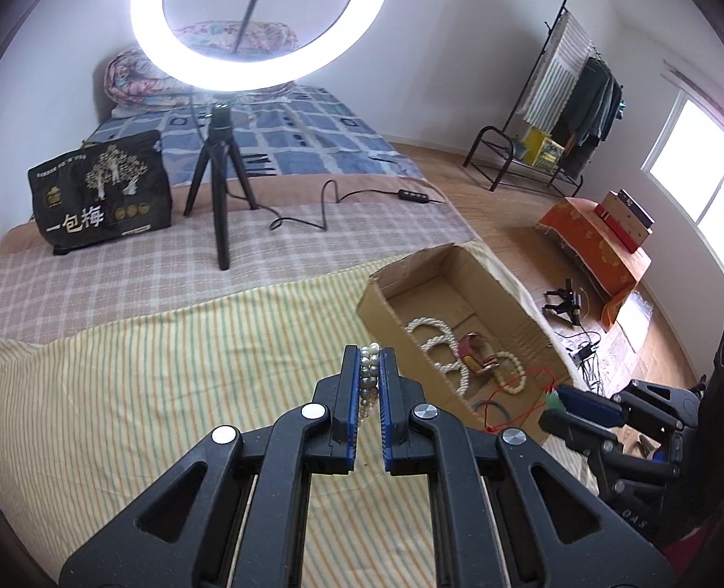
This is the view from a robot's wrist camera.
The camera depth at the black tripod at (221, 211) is 31.1 cm.
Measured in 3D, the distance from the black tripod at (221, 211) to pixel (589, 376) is 124.6 cm.
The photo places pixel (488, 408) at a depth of 29.5 cm.
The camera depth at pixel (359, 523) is 19.5 cm.
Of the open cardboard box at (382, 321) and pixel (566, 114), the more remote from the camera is pixel (566, 114).
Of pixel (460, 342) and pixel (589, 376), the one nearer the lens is pixel (460, 342).
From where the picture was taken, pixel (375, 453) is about 24.3 cm away.
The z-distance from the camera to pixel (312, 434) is 7.4 cm.
